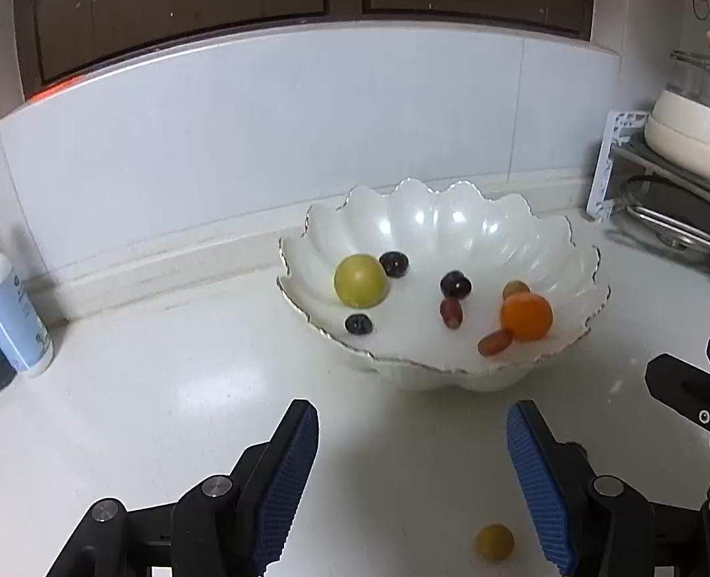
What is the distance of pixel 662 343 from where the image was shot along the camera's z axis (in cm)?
31.4

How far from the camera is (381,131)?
1.380 feet

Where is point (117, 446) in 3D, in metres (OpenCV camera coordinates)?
(-0.198, 0.123, 0.273)

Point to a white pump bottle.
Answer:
(3, 305)

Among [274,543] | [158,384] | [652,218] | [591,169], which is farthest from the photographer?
[591,169]

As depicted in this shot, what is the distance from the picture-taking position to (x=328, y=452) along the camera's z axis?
26.8cm

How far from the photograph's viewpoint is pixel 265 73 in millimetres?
350

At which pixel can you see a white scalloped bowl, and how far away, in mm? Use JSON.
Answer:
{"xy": [576, 278], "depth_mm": 327}

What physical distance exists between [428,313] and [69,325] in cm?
41.3

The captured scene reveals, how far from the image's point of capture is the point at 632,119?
16.32 inches

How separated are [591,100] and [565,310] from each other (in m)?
0.353

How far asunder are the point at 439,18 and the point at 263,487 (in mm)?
514

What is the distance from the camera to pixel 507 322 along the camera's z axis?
1.035ft

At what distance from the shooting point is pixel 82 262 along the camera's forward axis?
1.283ft

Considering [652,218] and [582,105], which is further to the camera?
[582,105]

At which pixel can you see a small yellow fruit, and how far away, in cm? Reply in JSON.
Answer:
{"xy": [495, 541], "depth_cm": 18.8}

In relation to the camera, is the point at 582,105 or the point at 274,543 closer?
the point at 274,543

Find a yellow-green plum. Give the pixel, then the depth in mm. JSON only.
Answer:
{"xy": [359, 281], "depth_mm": 356}

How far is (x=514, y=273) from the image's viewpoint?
1.285ft

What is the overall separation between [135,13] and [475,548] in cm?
56.1

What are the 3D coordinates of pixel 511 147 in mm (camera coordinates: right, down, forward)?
(197, -185, 475)
